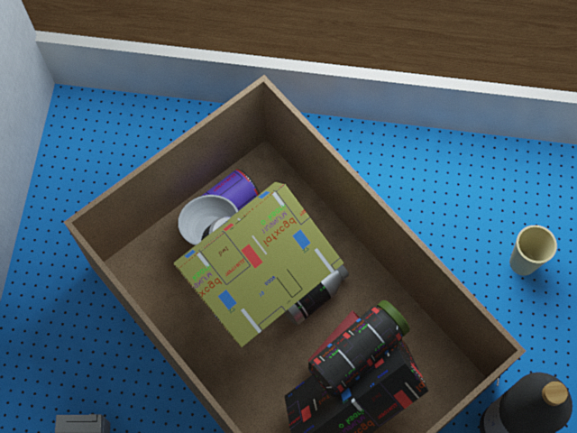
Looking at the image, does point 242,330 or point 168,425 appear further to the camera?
point 168,425

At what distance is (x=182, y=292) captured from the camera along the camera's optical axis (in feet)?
5.37

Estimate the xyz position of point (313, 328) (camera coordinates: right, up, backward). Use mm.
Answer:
(42, -192, -1612)

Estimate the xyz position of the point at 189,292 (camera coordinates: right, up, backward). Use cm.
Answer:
(-17.1, -13.2, -163.5)

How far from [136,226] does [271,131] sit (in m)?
0.29

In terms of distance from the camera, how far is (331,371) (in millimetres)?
1372

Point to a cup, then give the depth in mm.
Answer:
(533,248), 1641 mm

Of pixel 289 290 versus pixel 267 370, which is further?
pixel 267 370

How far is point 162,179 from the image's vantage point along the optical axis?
5.116 feet

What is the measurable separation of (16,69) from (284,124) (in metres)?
0.46

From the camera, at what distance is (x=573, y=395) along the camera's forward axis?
1575 millimetres

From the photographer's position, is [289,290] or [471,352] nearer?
[289,290]

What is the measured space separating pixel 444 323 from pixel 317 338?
214mm

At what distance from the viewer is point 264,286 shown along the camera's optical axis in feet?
4.73

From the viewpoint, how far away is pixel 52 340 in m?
1.61

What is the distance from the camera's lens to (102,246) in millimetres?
1600

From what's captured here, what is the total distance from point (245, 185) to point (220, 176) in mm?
93

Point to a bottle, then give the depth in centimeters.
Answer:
(316,297), 158.4 centimeters

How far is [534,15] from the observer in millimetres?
2942
